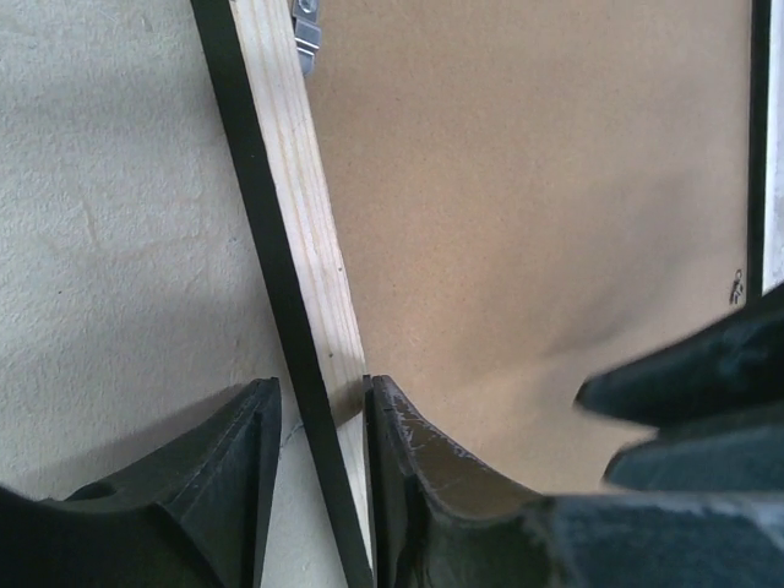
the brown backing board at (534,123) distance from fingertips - 13.8 cm
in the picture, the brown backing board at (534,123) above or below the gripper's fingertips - above
